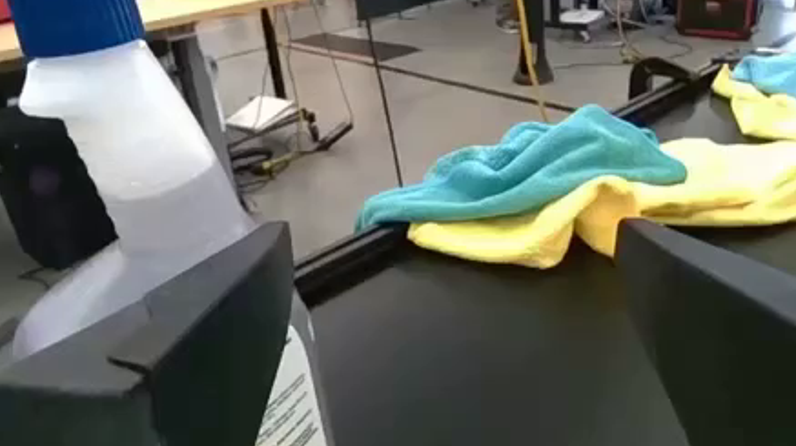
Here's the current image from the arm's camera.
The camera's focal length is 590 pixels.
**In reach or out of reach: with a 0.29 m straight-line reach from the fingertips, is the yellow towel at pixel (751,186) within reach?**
No

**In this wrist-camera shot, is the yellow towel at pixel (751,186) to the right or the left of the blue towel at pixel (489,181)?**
Right

